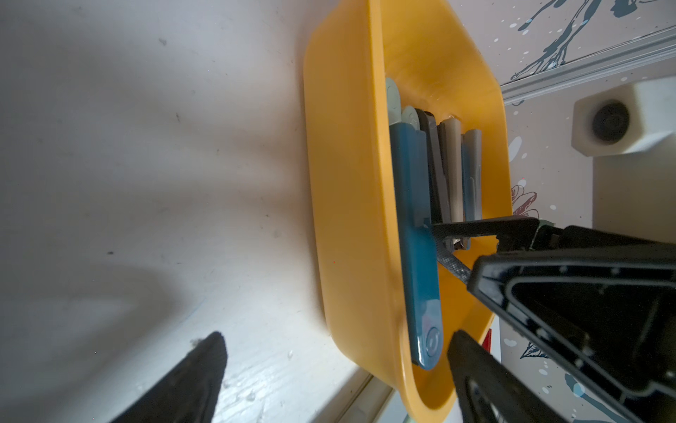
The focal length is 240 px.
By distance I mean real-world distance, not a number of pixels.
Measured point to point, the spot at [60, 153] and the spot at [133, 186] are 2.2 centimeters apart.
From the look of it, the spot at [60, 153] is 8.2 centimeters from the camera.
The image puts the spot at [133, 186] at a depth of 9.6 centimeters.
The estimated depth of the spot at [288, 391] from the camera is 14.4 centimeters.
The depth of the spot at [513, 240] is 16.2 centimeters.
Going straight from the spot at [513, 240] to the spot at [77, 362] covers 22.8 centimeters.
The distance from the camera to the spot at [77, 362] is 8.3 centimeters.
